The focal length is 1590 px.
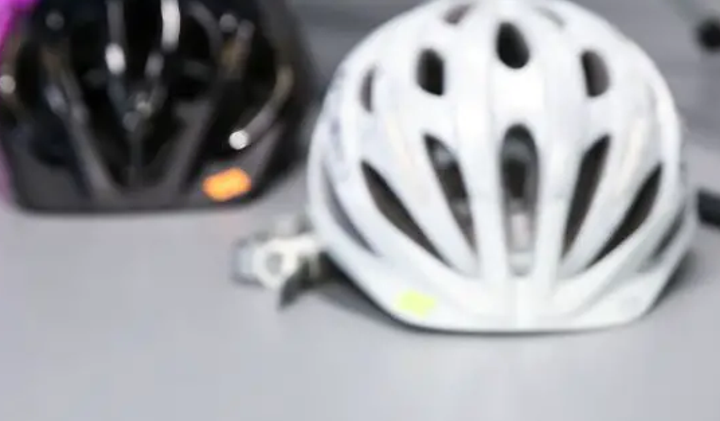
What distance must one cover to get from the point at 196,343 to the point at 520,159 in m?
0.24

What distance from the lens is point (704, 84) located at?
1.36 m

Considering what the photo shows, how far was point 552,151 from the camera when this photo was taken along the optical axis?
0.89 metres

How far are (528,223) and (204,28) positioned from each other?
356 millimetres

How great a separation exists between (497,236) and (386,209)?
0.08 metres

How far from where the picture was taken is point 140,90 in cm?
113

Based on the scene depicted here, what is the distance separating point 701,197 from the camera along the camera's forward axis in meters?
1.09

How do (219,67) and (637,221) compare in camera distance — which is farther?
(219,67)

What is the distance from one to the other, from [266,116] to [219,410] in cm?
38

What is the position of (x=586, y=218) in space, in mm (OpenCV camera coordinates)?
(128, 5, 893)

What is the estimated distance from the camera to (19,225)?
1.15 m

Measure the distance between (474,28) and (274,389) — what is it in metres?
0.24

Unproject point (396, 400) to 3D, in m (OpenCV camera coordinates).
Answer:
(0.02, 0.10, 0.83)

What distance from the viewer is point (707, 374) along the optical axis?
2.75 ft

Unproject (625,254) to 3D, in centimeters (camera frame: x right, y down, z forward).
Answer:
(15, 3, 90)

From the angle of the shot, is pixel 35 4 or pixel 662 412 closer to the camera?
pixel 662 412

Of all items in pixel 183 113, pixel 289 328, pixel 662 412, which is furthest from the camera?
pixel 183 113

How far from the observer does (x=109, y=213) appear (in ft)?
3.81

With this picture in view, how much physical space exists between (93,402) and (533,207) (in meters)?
0.26

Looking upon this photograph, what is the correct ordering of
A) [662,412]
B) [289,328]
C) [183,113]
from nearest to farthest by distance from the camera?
1. [662,412]
2. [289,328]
3. [183,113]

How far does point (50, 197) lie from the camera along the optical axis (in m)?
1.16

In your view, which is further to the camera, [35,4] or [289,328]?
[35,4]

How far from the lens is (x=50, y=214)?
117cm
